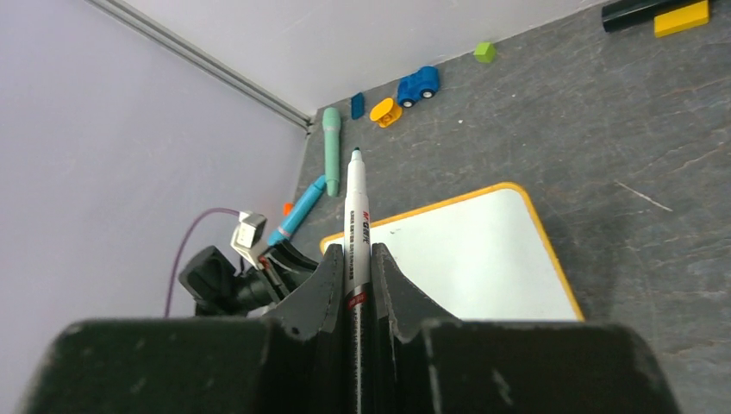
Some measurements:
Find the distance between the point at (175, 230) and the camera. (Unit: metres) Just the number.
0.822
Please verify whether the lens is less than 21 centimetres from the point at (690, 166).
No
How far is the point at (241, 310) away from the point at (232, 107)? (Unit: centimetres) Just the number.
56.7
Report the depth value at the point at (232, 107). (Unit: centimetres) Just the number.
93.4
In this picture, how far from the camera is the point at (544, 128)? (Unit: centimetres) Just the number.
55.2
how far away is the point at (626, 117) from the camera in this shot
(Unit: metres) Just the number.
0.478
